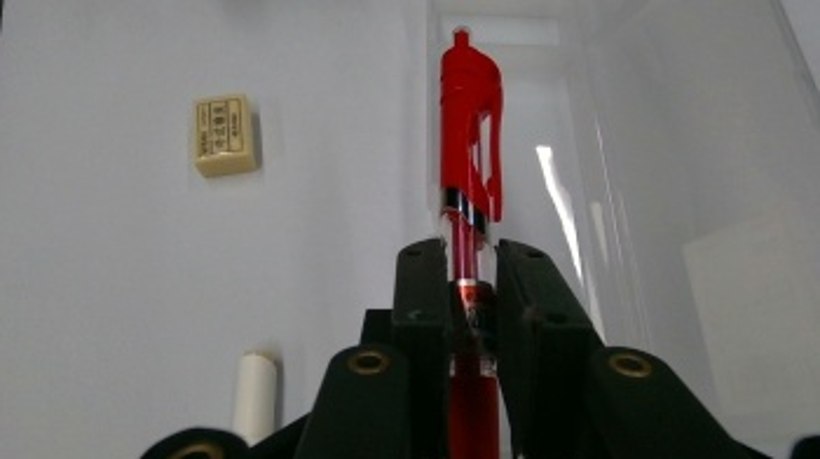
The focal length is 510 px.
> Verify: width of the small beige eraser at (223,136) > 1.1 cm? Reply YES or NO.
YES
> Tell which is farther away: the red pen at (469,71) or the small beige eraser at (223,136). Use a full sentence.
Comparing how far the red pen at (469,71) and the small beige eraser at (223,136) are from the camera, the farther is the small beige eraser.
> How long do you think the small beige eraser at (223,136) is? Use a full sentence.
The overall length of the small beige eraser at (223,136) works out to 3.4 cm.
